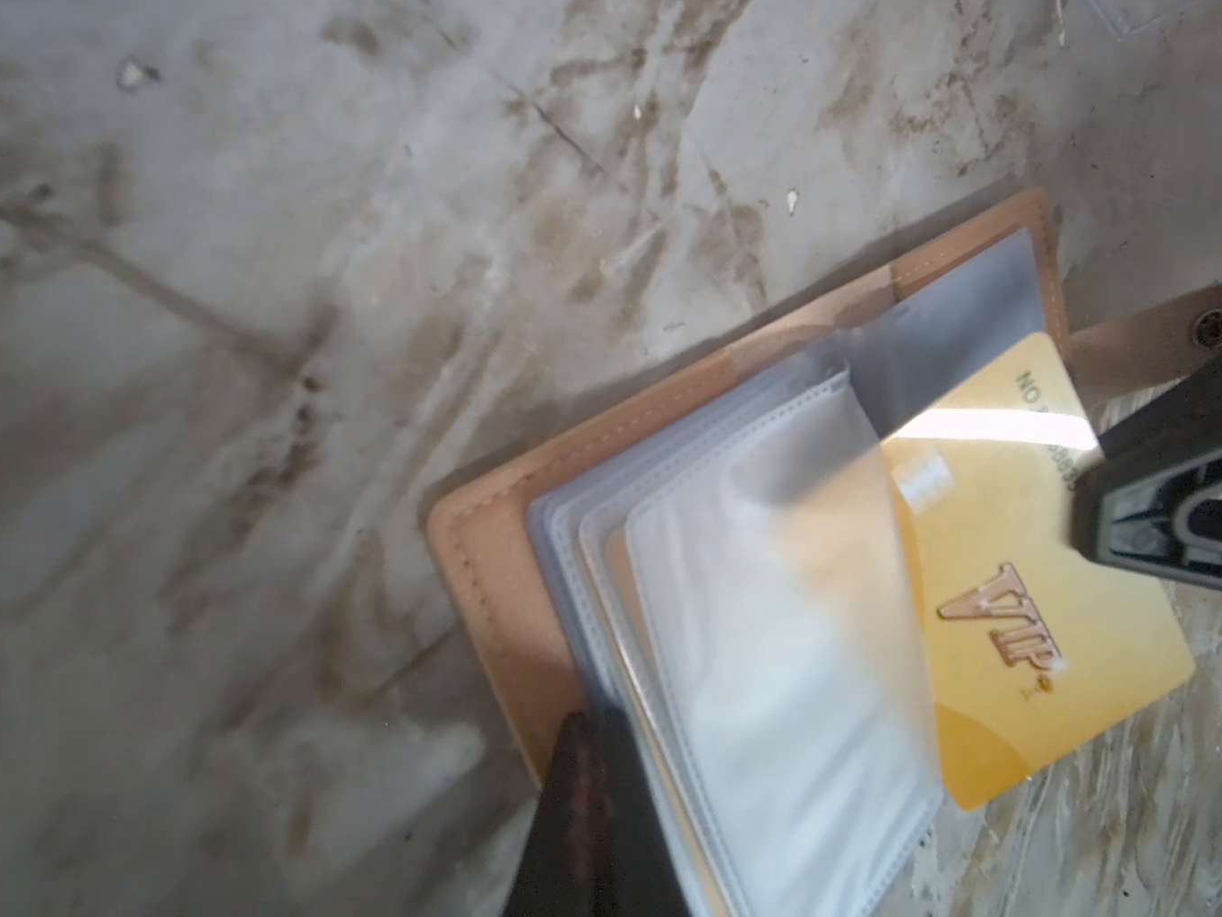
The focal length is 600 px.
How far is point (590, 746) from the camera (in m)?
0.09
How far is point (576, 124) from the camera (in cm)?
9.5
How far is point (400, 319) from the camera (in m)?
0.08
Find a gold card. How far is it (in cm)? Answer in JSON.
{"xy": [1054, 638], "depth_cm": 11.7}
